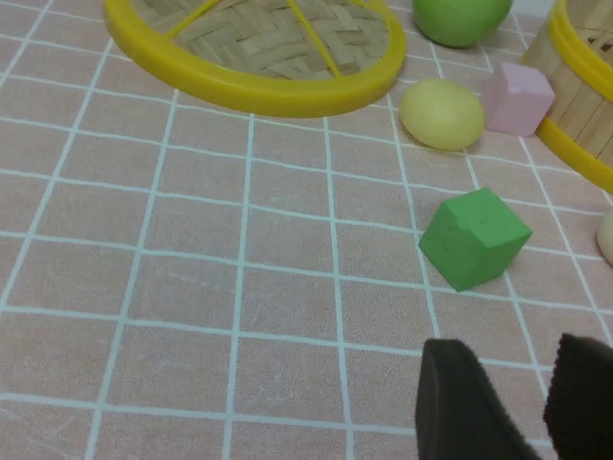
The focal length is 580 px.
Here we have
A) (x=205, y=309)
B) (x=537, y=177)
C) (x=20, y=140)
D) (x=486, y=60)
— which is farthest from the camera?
(x=486, y=60)

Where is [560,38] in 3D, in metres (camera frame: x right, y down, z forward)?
(0.168, -0.127, 0.391)

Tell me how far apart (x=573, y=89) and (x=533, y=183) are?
7.0 cm

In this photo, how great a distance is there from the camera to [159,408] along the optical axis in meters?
0.21

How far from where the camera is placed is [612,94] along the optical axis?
1.188ft

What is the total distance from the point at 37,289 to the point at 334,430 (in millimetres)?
130

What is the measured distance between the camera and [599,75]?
36.5 centimetres

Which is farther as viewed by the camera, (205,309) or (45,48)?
(45,48)

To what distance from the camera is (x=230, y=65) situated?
1.101ft

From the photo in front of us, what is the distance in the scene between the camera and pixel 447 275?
0.29m

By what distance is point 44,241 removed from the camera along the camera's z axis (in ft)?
0.80

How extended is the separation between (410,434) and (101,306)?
0.13m

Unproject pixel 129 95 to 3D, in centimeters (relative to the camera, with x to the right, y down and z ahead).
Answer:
(-10.0, -7.6, 32.4)

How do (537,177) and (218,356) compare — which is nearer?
(218,356)

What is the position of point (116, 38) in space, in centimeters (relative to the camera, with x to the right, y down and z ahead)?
(-11.5, -11.6, 34.9)

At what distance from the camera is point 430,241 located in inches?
11.55

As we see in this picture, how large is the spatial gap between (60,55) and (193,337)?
0.20 metres

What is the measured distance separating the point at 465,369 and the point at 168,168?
0.730 feet

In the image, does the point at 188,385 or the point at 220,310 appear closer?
the point at 188,385

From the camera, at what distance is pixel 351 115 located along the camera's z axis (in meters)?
0.37

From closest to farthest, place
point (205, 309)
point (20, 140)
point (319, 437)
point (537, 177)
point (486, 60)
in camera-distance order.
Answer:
1. point (319, 437)
2. point (205, 309)
3. point (20, 140)
4. point (537, 177)
5. point (486, 60)

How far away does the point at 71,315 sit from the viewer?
0.22 meters

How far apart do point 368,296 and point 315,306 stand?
2.8 centimetres
